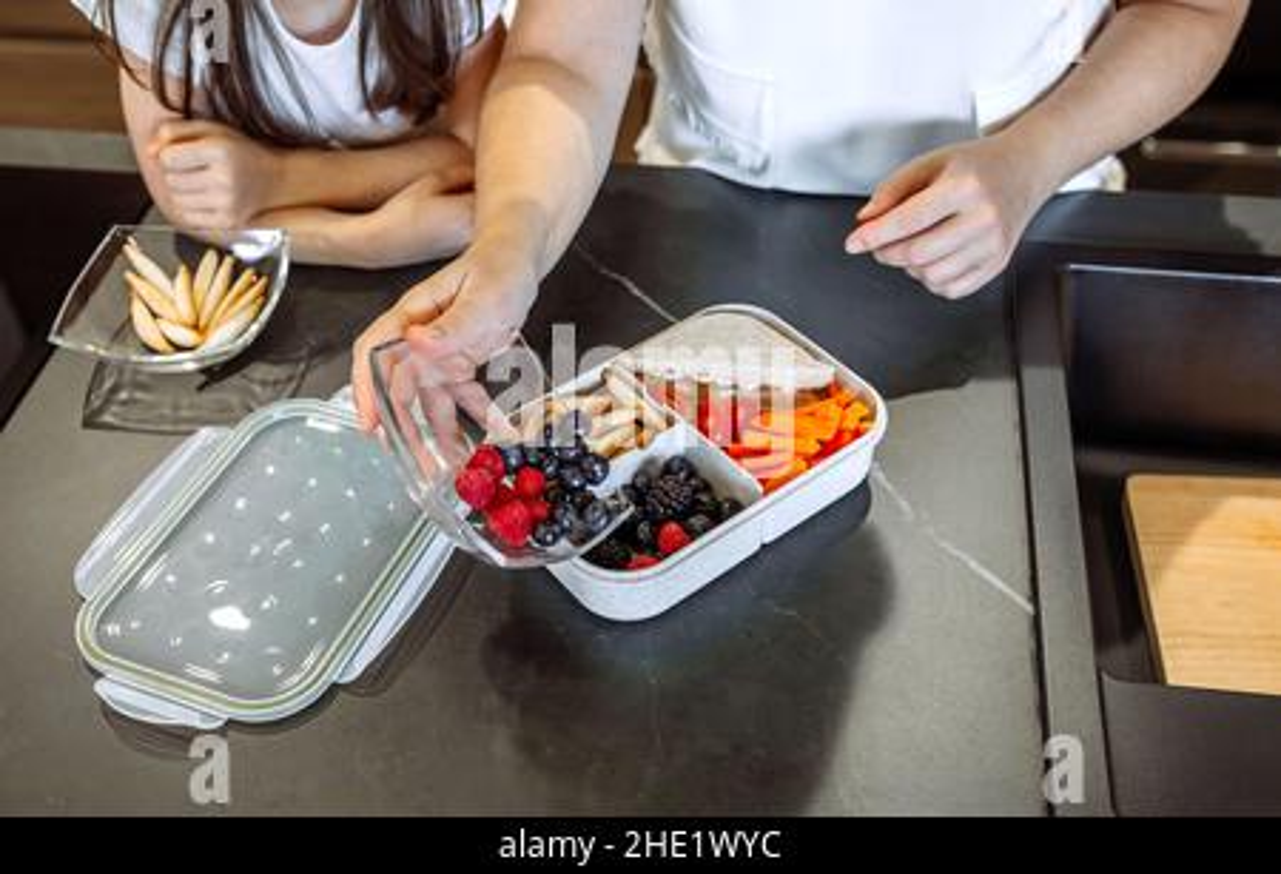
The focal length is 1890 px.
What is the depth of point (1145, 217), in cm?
122.7
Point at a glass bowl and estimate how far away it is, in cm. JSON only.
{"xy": [169, 251], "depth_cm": 121.8}
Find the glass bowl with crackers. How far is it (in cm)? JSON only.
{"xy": [175, 297], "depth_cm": 117.7}
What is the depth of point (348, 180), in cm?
125.6
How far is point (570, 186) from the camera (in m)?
1.165
